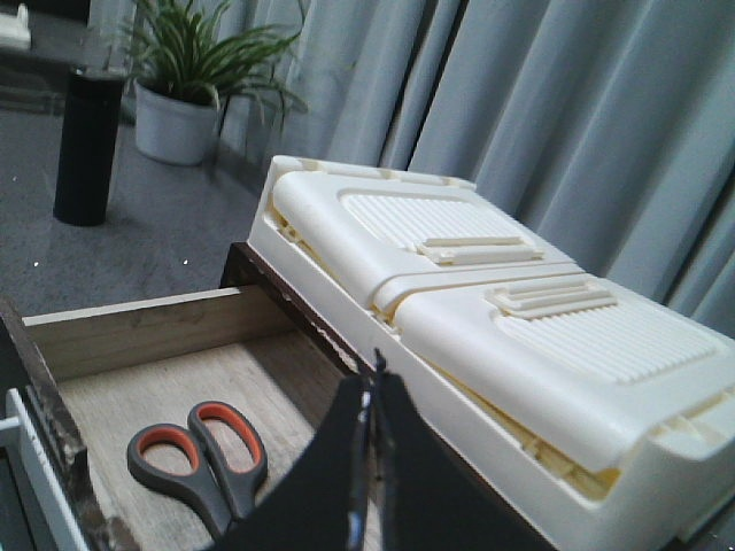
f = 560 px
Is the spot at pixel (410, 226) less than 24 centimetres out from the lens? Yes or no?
No.
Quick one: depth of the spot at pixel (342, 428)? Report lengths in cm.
8.9
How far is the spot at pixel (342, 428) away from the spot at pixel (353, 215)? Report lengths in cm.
30.1
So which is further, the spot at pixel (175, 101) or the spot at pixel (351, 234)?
spot at pixel (175, 101)
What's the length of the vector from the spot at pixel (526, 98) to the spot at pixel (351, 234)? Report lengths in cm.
56.2
